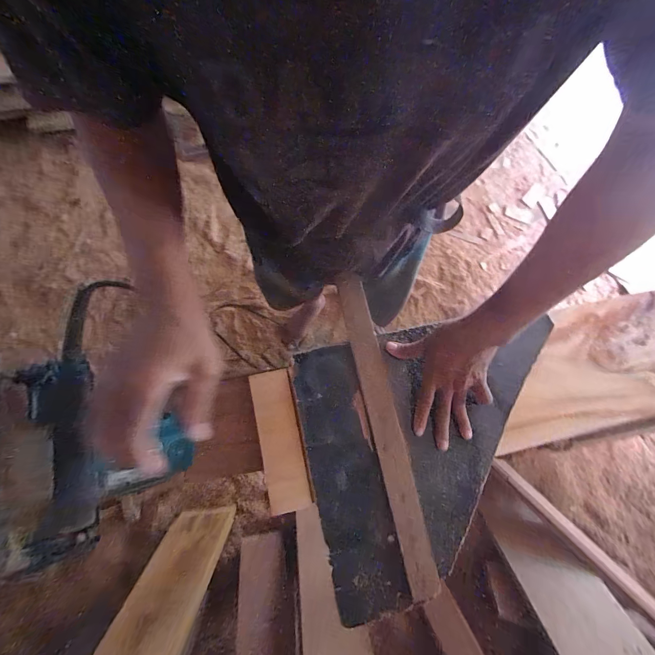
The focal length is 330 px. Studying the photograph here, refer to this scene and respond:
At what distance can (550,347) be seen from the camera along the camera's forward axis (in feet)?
1.684

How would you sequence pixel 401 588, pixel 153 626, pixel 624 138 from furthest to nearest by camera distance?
pixel 153 626 → pixel 401 588 → pixel 624 138

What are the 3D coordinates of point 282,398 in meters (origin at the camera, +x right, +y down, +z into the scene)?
(-0.065, 0.102, 0.471)

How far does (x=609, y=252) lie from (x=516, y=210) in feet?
4.479

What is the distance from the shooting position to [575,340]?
519 millimetres

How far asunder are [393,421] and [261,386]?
0.194 meters

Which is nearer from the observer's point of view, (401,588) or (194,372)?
(194,372)

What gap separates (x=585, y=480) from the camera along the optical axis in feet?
3.331

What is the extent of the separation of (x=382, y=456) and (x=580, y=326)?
0.384m

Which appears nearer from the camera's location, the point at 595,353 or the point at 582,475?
the point at 595,353

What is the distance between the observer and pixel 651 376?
514mm

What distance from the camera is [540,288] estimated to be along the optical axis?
1.134 ft

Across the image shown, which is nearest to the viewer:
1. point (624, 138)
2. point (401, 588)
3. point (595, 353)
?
point (624, 138)

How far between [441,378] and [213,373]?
300 millimetres

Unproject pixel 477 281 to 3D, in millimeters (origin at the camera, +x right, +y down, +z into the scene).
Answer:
(605, -186, 1320)

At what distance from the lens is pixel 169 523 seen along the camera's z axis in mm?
996

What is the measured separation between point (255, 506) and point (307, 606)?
0.367m

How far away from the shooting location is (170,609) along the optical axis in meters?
0.765

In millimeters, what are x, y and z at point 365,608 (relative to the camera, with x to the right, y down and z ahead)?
(47, 348, 406)

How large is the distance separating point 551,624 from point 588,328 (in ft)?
2.334

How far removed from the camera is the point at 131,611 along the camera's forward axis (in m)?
0.769

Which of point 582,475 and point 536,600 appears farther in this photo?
point 582,475

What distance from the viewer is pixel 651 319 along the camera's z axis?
536mm
